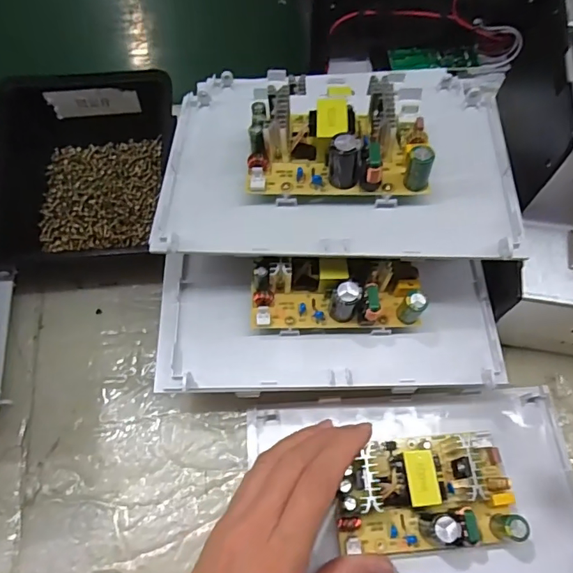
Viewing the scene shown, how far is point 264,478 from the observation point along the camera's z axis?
262 mm

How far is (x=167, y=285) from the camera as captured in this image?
11.93 inches

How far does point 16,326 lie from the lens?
33.2 centimetres

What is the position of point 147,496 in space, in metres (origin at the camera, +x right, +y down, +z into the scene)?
(-0.084, 0.126, 0.292)

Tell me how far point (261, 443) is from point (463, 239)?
171 mm

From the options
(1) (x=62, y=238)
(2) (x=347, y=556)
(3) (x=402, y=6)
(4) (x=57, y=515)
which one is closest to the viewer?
(2) (x=347, y=556)

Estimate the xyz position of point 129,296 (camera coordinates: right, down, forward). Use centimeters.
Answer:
(-11.3, 0.7, 34.8)

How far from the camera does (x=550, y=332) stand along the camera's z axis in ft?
1.03

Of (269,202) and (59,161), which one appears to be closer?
(269,202)

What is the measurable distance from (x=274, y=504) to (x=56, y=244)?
0.778 ft

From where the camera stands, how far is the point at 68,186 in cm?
36.6

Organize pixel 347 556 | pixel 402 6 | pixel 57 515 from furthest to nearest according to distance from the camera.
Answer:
pixel 402 6, pixel 57 515, pixel 347 556

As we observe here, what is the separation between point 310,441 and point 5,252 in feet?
0.78

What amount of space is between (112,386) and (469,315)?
0.23 meters

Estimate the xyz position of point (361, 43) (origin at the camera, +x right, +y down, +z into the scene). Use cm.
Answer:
(7.3, -23.6, 46.5)

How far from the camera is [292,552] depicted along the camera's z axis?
0.23 meters

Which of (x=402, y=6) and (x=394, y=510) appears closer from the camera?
(x=394, y=510)

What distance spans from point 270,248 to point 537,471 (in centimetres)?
21.6

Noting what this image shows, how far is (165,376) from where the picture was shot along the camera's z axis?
10.89 inches

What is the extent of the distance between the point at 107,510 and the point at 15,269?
0.565 feet

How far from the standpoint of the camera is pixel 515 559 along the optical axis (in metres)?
0.28

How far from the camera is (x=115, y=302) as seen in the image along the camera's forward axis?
1.135 ft

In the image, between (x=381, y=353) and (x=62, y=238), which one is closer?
(x=381, y=353)
